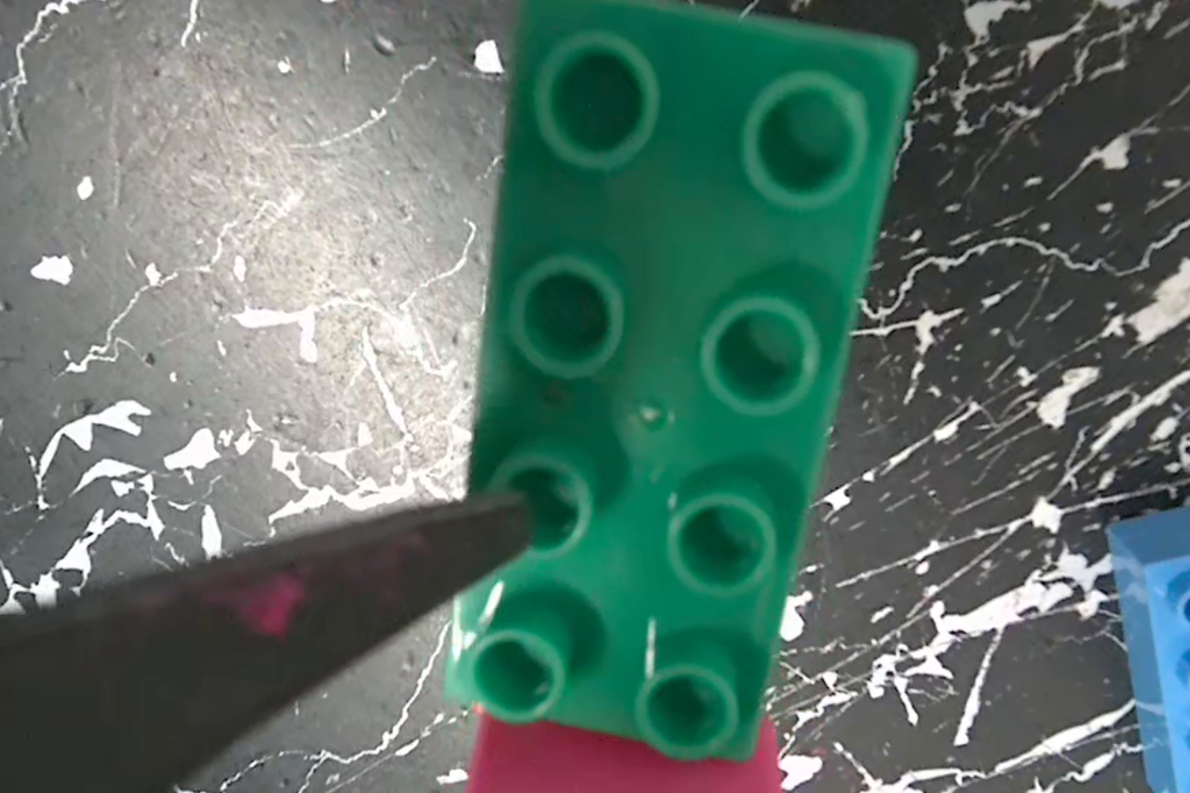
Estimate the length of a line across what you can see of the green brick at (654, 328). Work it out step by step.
True size ~ 6.3 cm
Edge pixels: (568, 723), (723, 13)
Apparent size = sqrt((723 - 568)**2 + (723 - 13)**2) = 727 px
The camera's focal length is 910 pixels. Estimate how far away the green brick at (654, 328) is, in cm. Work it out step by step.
Distance from the camera = focal length * true size / apparent size = 910 * 6.3 / 727 = 7.9 cm
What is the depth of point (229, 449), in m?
0.21
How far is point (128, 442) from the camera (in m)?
0.22
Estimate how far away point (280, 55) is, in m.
0.19
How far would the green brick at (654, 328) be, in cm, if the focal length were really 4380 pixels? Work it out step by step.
Distance from the camera = focal length * true size / apparent size = 4380 * 6.3 / 727 = 38.0 cm
